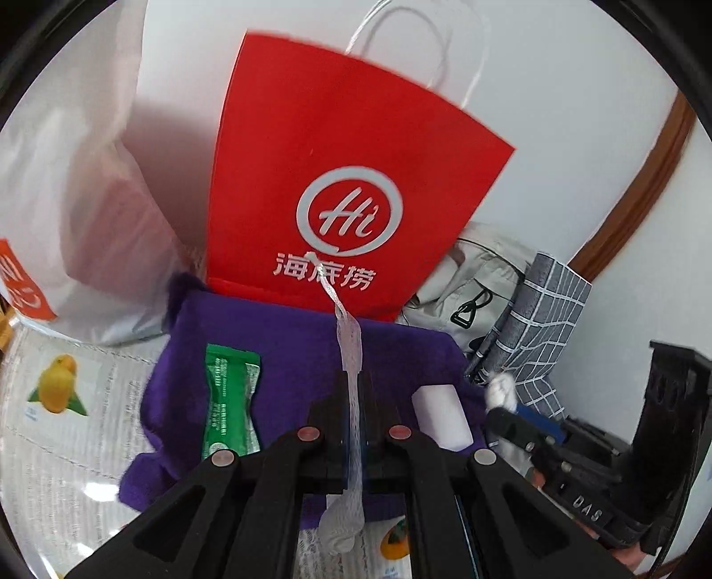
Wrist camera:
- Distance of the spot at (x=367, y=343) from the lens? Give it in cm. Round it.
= 31
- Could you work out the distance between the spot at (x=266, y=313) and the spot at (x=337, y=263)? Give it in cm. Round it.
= 9
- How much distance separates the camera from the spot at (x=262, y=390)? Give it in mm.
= 244
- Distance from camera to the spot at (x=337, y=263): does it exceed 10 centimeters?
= Yes
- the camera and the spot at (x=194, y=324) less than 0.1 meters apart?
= No
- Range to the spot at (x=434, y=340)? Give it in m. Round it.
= 0.34
